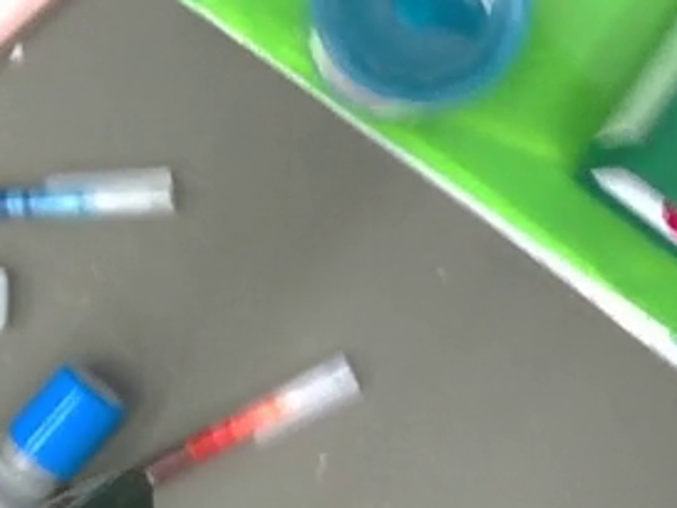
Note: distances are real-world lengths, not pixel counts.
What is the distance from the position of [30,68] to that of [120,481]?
10.02 inches

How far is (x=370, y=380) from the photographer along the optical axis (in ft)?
1.20

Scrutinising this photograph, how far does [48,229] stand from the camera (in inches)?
14.31

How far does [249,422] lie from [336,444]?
0.111ft

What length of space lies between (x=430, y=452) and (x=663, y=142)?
0.495 ft

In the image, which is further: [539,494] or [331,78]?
[539,494]

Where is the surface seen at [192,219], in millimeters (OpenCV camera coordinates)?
(-52, -12, 364)

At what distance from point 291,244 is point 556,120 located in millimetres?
108

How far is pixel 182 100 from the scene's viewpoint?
14.29 inches

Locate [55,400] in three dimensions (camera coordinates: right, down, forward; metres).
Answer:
(-0.096, 0.051, 0.343)

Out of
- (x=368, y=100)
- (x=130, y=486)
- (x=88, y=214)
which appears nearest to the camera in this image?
(x=130, y=486)

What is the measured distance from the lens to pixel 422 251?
365mm

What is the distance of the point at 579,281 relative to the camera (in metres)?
0.36

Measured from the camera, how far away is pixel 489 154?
36.0 centimetres

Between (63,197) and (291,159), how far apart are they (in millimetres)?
81

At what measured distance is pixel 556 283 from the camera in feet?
1.20

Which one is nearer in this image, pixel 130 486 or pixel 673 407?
pixel 130 486

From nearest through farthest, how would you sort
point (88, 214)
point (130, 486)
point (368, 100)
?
point (130, 486) → point (368, 100) → point (88, 214)

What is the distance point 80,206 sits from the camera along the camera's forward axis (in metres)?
0.36

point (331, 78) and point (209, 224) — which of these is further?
point (209, 224)

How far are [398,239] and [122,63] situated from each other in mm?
115

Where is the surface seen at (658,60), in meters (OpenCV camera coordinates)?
(0.111, -0.067, 0.335)

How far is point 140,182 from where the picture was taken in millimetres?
359
